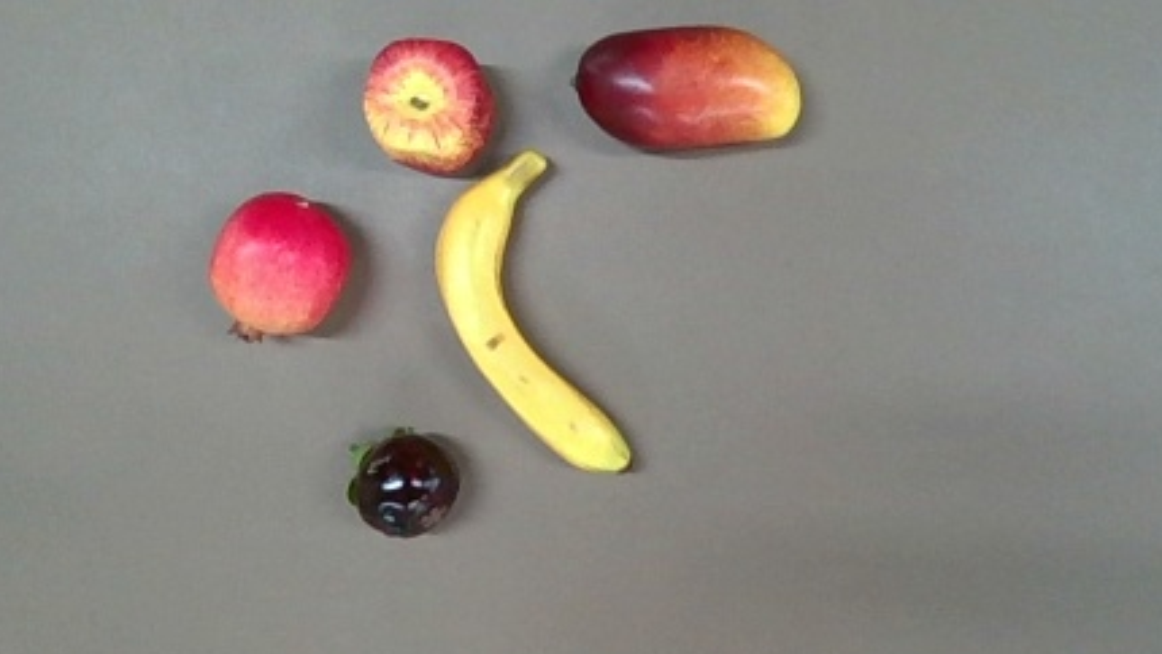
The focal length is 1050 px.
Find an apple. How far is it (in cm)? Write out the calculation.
Position in the image: (431, 104)
Edges: (366, 82), (494, 125)
Size in pixels = sqrt((494 - 366)^2 + (125 - 82)^2) = 135 px
True size: about 7.1 cm
Distance = focal length * true size / size in pixels = 1050 * 7.1 / 135 = 55.2 cm
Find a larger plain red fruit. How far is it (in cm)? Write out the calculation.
Position in the image: (279, 258)
Edges: (279, 193), (279, 336)
Size in pixels = 336 - 193 = 143 px
True size: about 7.9 cm
Distance = focal length * true size / size in pixels = 1050 * 7.9 / 143 = 58.0 cm
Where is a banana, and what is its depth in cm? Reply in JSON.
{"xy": [563, 414], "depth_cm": 59.8}
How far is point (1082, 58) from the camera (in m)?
0.589
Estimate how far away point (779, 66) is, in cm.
56.3
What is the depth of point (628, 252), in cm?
61.9
